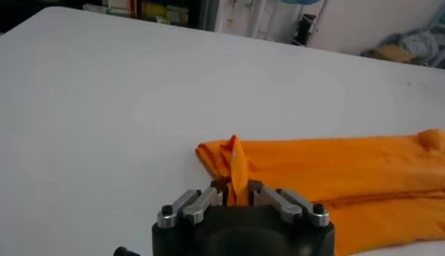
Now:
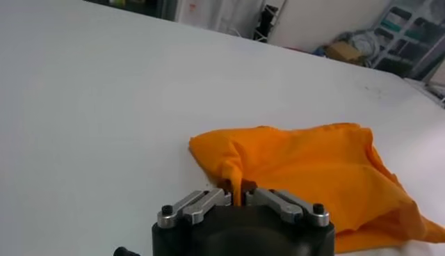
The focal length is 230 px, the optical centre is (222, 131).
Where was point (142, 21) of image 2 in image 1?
[181, 32]
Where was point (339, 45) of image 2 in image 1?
[388, 48]
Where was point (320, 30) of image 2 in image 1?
[364, 35]
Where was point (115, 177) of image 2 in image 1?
[152, 147]
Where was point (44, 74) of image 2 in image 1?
[103, 73]
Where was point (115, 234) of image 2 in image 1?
[150, 186]
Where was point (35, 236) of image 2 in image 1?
[93, 181]
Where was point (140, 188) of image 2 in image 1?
[171, 157]
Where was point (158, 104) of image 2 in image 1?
[190, 95]
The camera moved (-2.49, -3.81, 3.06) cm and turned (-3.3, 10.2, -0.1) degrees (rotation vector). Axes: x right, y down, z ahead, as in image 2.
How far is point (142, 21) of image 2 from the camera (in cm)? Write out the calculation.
Match in image 1: (181, 32)
Lens distortion: small
Corrected for the turn = (181, 32) rotated by (3.3, -10.2, 0.1) degrees = (135, 10)
Parallax in y = 10 - 21 = -11 px
Pixels from centre = 10 - 131 = -121 px
Depth = (focal length * move down - pixels from centre * move ahead) / parallax = (230 * (-3.81) - (-121) * 3.06) / (-11) = (-876.3 - (-370.26)) / (-11) = -506.04 / (-11) = 46.0 cm
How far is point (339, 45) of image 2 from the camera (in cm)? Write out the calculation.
Match in image 1: (388, 48)
Lens distortion: small
Corrected for the turn = (388, 48) rotated by (3.3, -10.2, 0.1) degrees = (335, 42)
Parallax in x = 335 - 339 = -4 px, too small to triangulate
Depth ≈ 221.9 cm
